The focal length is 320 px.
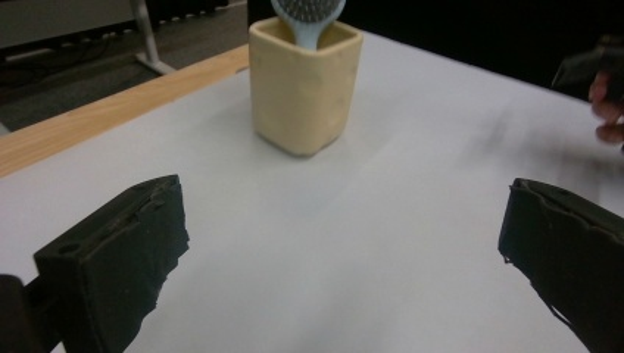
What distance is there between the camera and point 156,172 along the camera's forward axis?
296mm

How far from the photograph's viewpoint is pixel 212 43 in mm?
2051

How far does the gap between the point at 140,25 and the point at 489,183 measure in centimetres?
178.3

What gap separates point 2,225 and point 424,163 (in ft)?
1.222

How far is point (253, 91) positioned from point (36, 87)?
1.794 m

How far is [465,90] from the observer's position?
476 mm

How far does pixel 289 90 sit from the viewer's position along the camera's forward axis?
0.277 m

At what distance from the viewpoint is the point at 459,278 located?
9.61 inches

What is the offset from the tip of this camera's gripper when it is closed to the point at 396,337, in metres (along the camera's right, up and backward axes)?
(0.046, -0.098, -0.095)

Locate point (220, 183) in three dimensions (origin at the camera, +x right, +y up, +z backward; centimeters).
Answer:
(-8.5, -0.6, -29.4)

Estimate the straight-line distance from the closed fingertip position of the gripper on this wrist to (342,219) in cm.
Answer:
16.6

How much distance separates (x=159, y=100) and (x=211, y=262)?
0.279m

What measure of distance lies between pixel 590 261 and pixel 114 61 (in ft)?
7.133

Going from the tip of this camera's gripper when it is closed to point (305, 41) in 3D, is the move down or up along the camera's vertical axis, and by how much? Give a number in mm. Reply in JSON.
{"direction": "up", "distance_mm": 135}

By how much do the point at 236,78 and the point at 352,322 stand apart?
0.350 metres

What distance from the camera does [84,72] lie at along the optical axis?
1657 mm

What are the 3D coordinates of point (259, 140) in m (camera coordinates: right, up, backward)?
(-0.056, 0.039, -0.344)

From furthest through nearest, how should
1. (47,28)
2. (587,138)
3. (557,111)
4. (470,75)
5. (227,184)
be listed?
(47,28)
(470,75)
(557,111)
(587,138)
(227,184)

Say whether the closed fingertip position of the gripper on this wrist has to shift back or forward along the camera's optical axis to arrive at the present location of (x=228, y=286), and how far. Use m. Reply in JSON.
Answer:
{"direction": "forward", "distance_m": 0.110}

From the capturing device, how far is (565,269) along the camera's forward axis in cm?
6.9

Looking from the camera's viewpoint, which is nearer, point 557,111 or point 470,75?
point 557,111

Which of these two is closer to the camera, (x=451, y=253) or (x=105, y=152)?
(x=451, y=253)

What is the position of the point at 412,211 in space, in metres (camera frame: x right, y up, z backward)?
(0.092, -0.031, -0.291)

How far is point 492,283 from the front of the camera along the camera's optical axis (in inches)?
9.60

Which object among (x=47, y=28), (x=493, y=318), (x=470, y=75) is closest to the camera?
(x=493, y=318)

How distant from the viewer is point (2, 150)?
32.5cm

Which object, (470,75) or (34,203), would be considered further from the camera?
(470,75)
